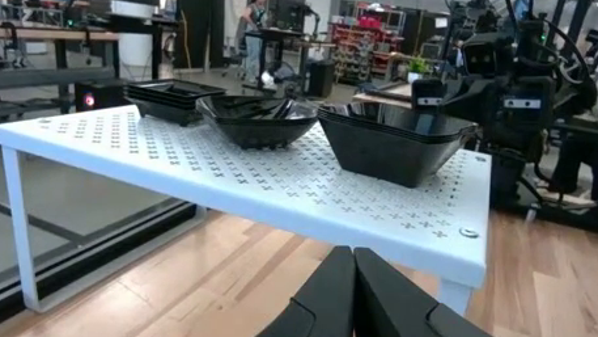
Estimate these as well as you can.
depth of the spot at (45, 53) (inches): 144.2
the spot at (513, 196) depth from viewpoint (inches): 26.5
depth of the spot at (270, 172) (inches): 10.3
the spot at (33, 286) depth from viewpoint (inches): 14.0
the spot at (191, 160) depth from viewpoint (inches): 10.8
measured distance the spot at (189, 108) to the spot at (513, 196) (inches): 21.7
the spot at (145, 302) depth from viewpoint (inches): 14.2
the spot at (189, 108) distance from viewpoint (inches): 14.0
